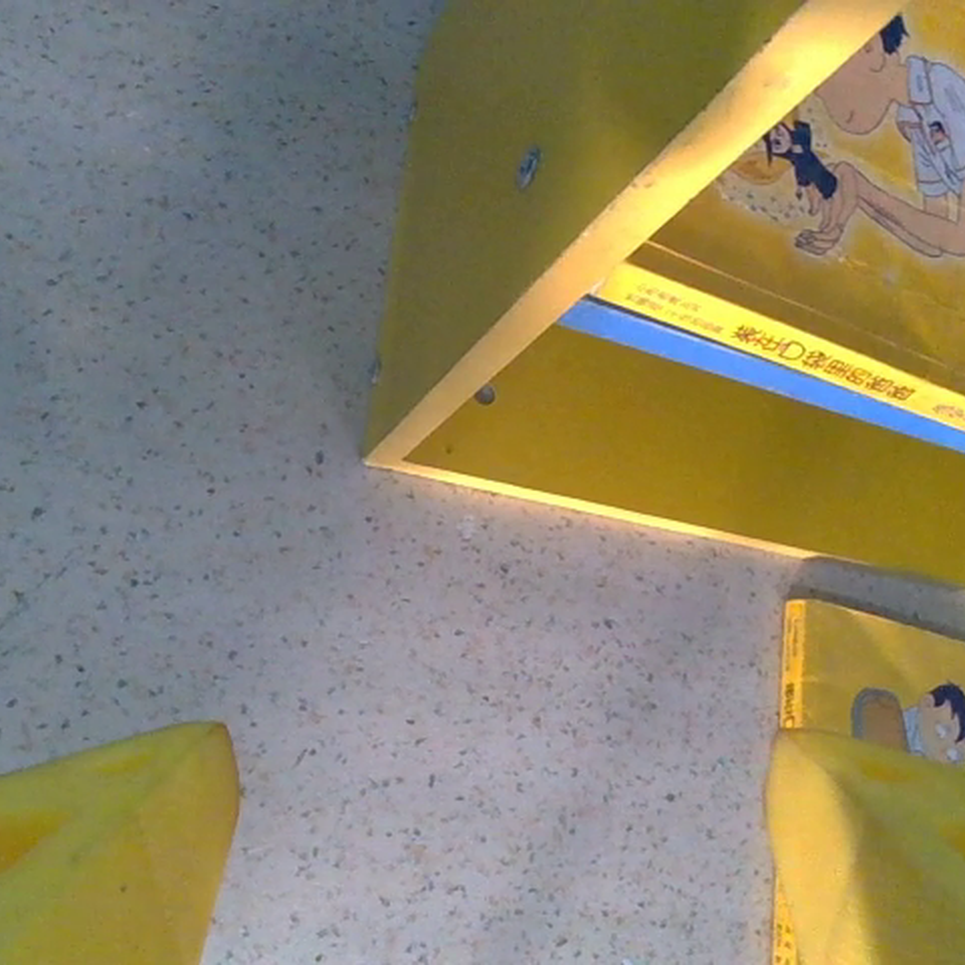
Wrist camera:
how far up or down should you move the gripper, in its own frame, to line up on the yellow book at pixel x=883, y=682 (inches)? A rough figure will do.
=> 7 down
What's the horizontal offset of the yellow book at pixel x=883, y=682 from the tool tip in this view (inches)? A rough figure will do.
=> 7 right
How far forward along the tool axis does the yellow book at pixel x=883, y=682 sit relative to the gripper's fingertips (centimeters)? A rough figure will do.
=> 22
